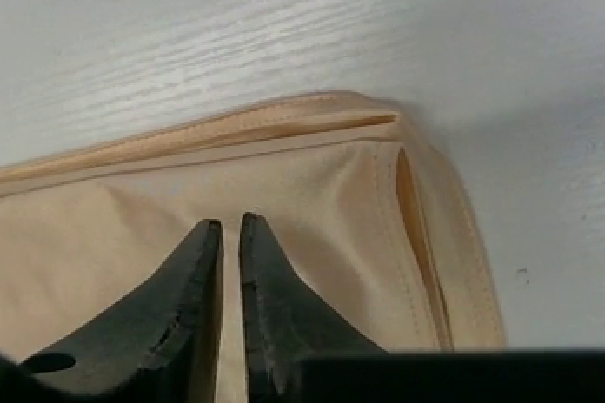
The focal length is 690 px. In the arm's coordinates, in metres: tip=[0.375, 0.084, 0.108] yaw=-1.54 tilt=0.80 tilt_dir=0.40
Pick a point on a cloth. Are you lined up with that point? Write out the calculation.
Cloth: pixel (2, 259)
Spot straight below the gripper: (327, 170)
Error right in the picture: about -0.134 m
Error up in the picture: about -0.043 m
Picture right, in the arm's axes = (cos(yaw), sin(yaw)) = (cos(-1.54), sin(-1.54)) = (0.031, -1.000)
Picture up, in the arm's axes = (-sin(yaw), cos(yaw)) = (1.000, 0.031)
Move = error right * picture right + error up * picture up = -0.134 * (0.031, -1.000) + (-0.043) * (1.000, 0.031) = (-0.047, 0.133) m
Target = tip + move = (0.375, 0.084) + (-0.047, 0.133) = (0.328, 0.217) m
Length of the move = sqrt((-0.047)^2 + 0.133^2) = 0.141 m
Lined up (within 0.02 m)? 0.141 >= 0.02, so no
